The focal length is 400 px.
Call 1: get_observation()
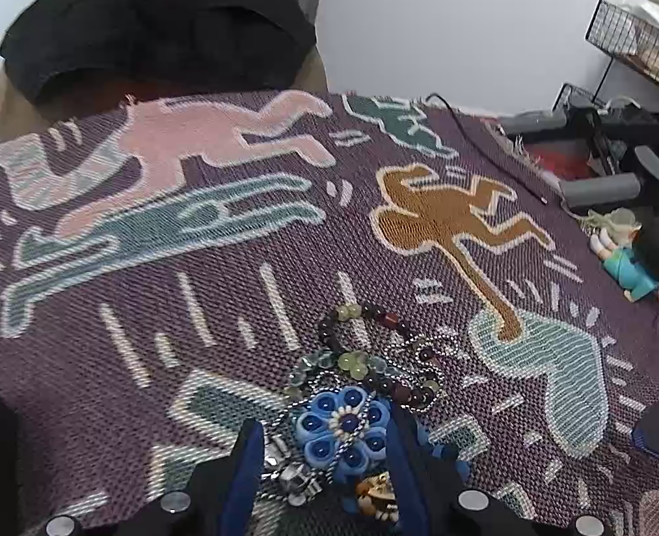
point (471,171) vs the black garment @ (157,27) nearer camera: Point (471,171)
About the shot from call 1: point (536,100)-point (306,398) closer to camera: Point (306,398)
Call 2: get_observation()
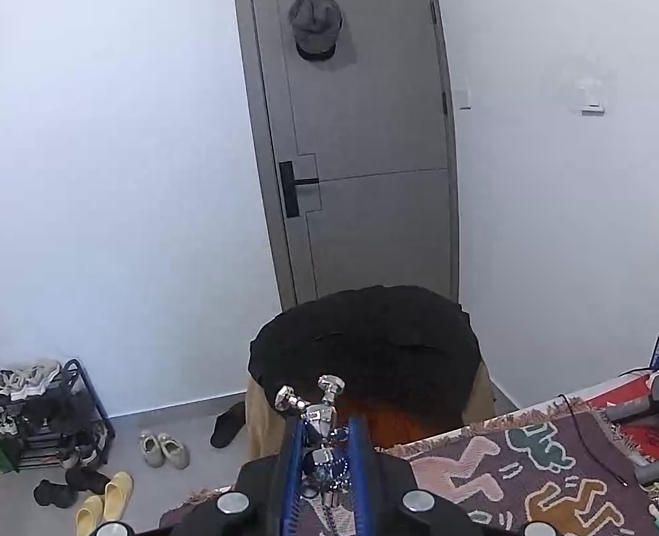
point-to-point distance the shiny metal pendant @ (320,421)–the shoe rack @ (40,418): 200.3 cm
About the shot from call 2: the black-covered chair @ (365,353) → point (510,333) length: 107.0 cm
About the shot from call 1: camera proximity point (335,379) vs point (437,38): Point (335,379)
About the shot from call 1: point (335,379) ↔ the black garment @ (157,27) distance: 54.2 cm
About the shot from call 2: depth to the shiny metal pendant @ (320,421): 12.2 cm
